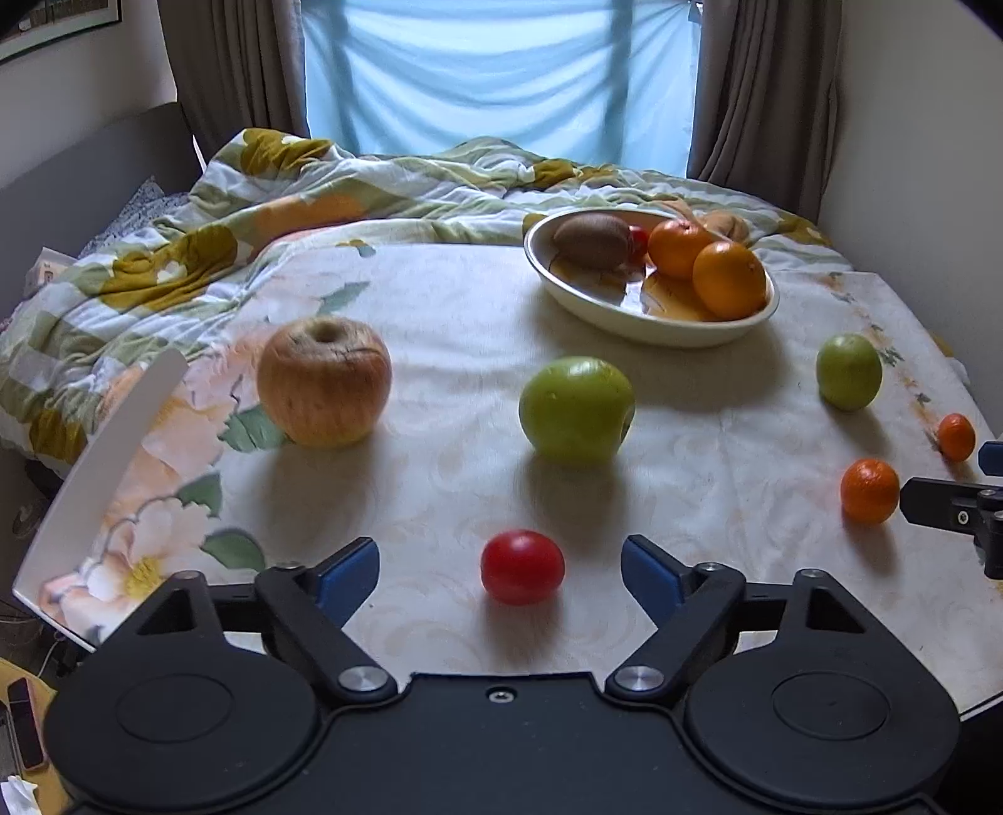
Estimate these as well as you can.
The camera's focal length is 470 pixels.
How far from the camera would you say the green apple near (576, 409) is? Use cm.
Roughly 20.2 centimeters from the viewpoint.
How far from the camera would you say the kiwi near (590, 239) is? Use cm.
Roughly 33.0 centimeters from the viewpoint.
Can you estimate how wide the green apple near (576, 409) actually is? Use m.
I'd say 0.053 meters.
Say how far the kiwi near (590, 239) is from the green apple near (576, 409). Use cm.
Somewhere around 19.3 centimeters.
